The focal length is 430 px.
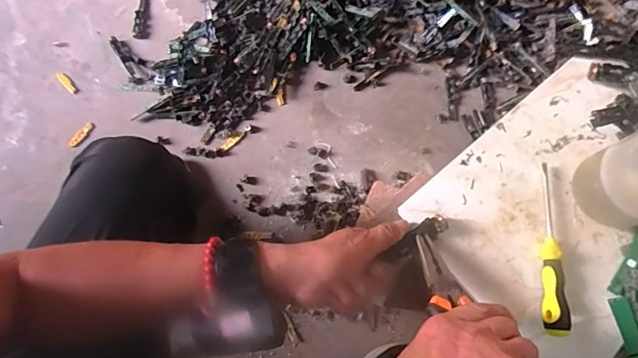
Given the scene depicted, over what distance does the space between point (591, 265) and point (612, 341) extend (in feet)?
0.222

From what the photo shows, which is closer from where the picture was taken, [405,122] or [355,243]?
[355,243]

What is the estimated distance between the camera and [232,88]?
0.888 meters

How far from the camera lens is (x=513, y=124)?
430 mm

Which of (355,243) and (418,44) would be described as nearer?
(355,243)

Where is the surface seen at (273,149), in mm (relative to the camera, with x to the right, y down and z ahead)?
(-93, -61, 878)

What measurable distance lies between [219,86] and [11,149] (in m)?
0.427

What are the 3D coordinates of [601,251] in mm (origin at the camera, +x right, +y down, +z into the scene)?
(263, 68, 400)

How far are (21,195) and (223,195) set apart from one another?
1.305 ft

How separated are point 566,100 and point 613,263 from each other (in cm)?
16.4

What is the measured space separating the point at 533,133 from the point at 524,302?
0.542 feet

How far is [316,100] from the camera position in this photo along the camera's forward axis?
905mm

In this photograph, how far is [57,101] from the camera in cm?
89.1

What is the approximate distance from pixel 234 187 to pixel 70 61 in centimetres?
46.0

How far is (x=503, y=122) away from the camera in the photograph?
43.2 centimetres

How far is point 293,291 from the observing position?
35.8 centimetres

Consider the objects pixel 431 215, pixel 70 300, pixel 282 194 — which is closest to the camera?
pixel 70 300

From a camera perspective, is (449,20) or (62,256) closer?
(62,256)

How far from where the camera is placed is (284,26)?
0.896 m

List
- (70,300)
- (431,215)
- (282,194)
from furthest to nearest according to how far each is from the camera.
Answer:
(282,194) > (431,215) > (70,300)

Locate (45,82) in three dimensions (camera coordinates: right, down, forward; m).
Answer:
(-0.572, -0.202, 0.897)

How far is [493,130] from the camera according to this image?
43.0 cm

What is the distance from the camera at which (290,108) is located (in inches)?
35.37
